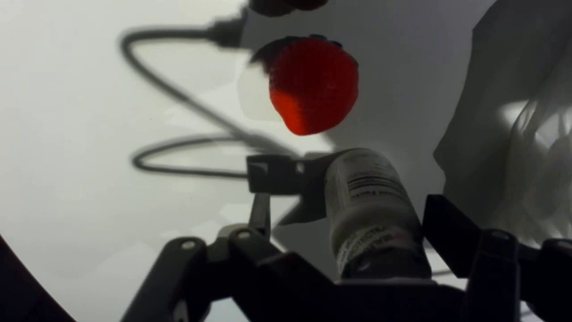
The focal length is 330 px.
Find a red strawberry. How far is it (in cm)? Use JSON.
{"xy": [313, 85], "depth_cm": 14.3}
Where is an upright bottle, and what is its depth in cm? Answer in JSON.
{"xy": [371, 192], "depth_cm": 17.2}
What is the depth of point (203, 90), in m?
0.195
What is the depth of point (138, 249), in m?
0.270
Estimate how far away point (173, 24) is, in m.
0.176
